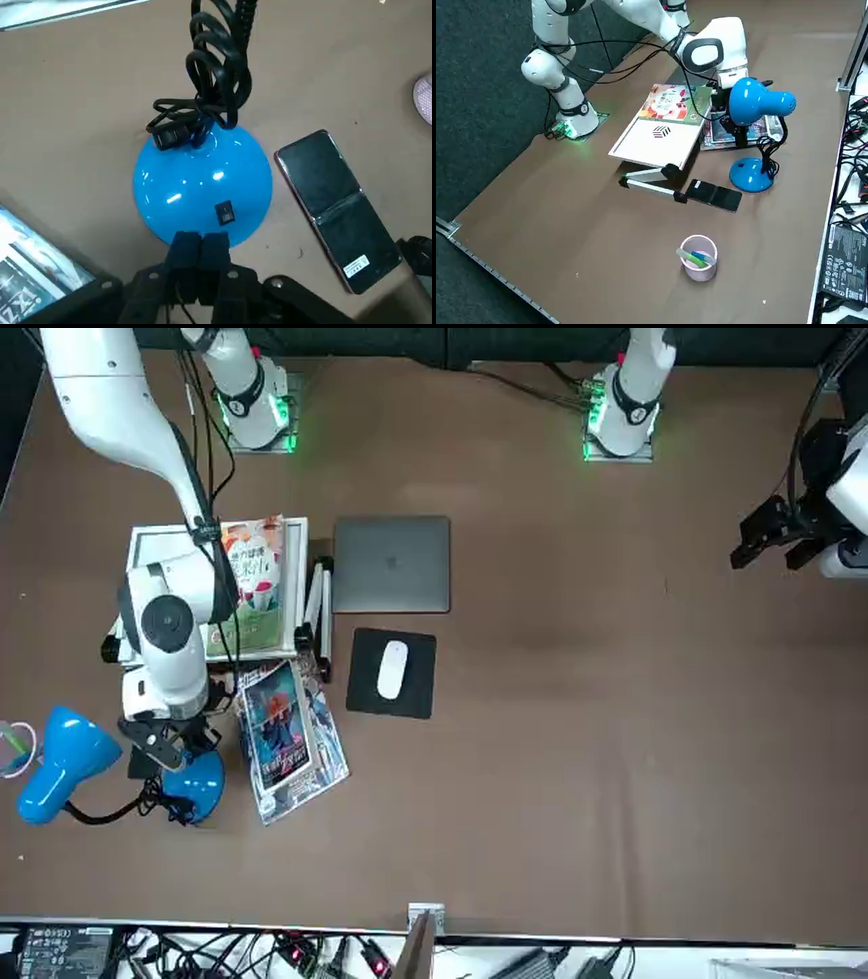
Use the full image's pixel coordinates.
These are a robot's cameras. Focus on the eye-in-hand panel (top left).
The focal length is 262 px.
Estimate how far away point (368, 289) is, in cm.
27.4
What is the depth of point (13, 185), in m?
0.23
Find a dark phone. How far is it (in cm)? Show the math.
Position in the image: (337, 210)
Edges: (295, 141), (379, 280)
Size in the image = √((379 - 295)² + (280 - 141)²) = 162 px
True size ≈ 16.9 cm
Depth = focal length · true size / size in the image = 262 · 16.9 / 162 = 27.3 cm
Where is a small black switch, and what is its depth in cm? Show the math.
Position in the image: (224, 213)
Edges: (221, 202), (228, 222)
Size in the image = √((228 - 221)² + (222 - 202)²) = 21 px
True size ≈ 1.8 cm
Depth = focal length · true size / size in the image = 262 · 1.8 / 21 = 22.5 cm
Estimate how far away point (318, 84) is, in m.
0.33
